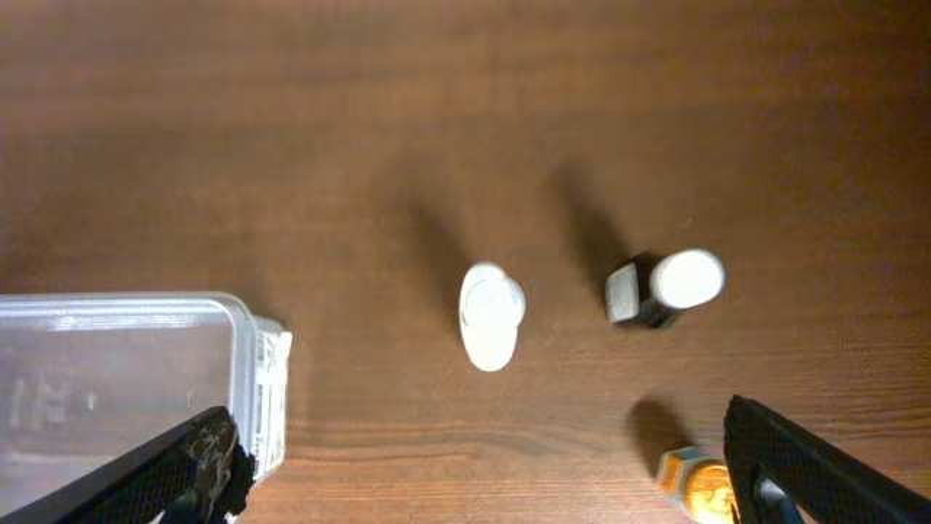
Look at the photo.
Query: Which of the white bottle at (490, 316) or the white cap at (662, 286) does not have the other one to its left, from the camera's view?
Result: the white bottle
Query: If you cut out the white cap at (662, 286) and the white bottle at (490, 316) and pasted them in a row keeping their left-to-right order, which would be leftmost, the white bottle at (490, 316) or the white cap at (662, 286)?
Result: the white bottle
